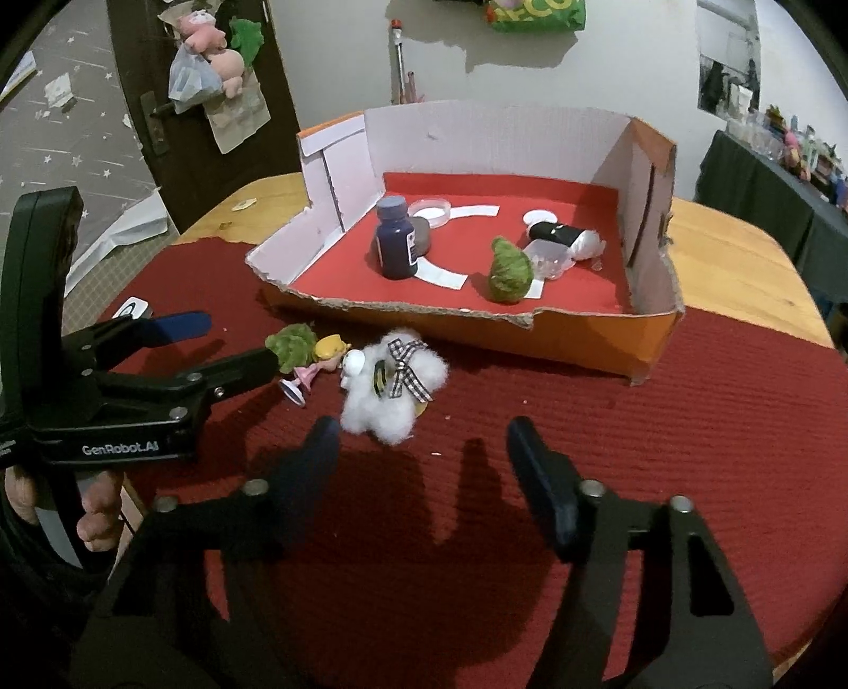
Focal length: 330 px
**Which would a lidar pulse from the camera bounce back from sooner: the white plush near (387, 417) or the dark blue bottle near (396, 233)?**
The white plush.

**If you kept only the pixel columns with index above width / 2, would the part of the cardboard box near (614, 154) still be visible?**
Yes.

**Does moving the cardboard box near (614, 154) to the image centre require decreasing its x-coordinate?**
Yes.

